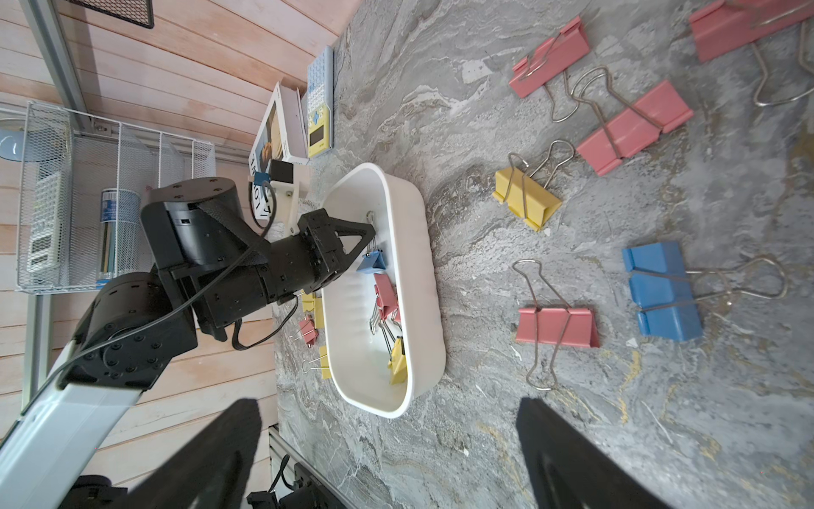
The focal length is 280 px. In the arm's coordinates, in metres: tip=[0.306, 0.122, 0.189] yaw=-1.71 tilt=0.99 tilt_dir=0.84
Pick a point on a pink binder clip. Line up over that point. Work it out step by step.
Pink binder clip: at (555, 325)
Spot straight below the gripper: (576, 334)
Gap right in the image ≈ -0.014 m
Gap up in the image ≈ 0.002 m
Image right, in the arm's axes = (cos(yaw), sin(yaw)) = (cos(-1.71), sin(-1.71)) = (-0.139, -0.990)
Image up, in the arm's axes = (-sin(yaw), cos(yaw)) = (0.990, -0.139)
Move = gap right × image right + gap up × image up = -0.014 × (-0.139, -0.990) + 0.002 × (0.990, -0.139) = (0.004, 0.014) m
Goal = tip + move = (0.306, 0.122) + (0.004, 0.014) = (0.310, 0.136) m
Distance to move = √(0.004² + 0.014²) = 0.015 m
Lined up before moving (within 0.02 m)? 0.015 < 0.02, so yes
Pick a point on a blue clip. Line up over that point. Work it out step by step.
Blue clip: at (659, 290)
Spot straight below the gripper: (576, 334)
Gap right in the image ≈ 0.042 m
Gap up in the image ≈ 0.031 m
Image right, in the arm's axes = (cos(yaw), sin(yaw)) = (cos(-1.71), sin(-1.71)) = (-0.139, -0.990)
Image up, in the arm's axes = (-sin(yaw), cos(yaw)) = (0.990, -0.139)
Move = gap right × image right + gap up × image up = 0.042 × (-0.139, -0.990) + 0.031 × (0.990, -0.139) = (0.025, -0.046) m
Goal = tip + move = (0.306, 0.122) + (0.025, -0.046) = (0.331, 0.076) m
Distance to move = √(0.025² + (-0.046)²) = 0.052 m
Lined up before moving (within 0.02 m)? 0.052 ≥ 0.02, so no
